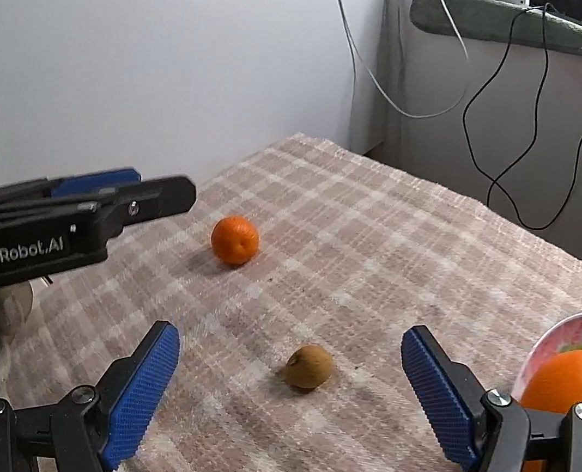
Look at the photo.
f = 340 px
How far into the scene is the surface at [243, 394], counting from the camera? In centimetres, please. 18.5 cm
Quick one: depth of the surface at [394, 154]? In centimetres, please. 64.5 cm
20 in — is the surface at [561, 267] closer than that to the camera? yes
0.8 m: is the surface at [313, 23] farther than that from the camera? no
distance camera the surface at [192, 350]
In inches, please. 8.2 in
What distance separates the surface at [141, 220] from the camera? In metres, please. 0.133 m
